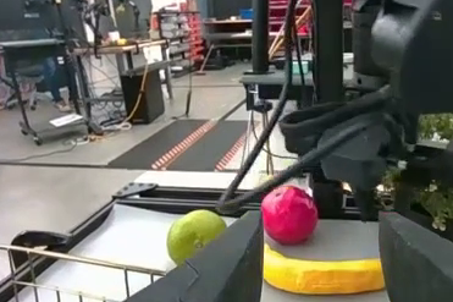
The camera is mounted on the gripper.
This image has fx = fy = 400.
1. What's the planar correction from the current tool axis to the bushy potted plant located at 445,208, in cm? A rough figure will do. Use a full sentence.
In the gripper frame, pointing the fingers straight at the bushy potted plant located at 445,208 calls for a shift of 16 centimetres right and 14 centimetres down.
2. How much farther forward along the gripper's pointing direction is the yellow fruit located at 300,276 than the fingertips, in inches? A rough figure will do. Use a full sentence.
The yellow fruit located at 300,276 lies ahead of the gripper tips, along the gripper axis, by 11 inches.
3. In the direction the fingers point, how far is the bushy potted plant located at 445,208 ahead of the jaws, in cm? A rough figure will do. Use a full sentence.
The forward offset of the bushy potted plant located at 445,208 from the gripper's fingertips along the gripper's pointing direction is 29 centimetres.
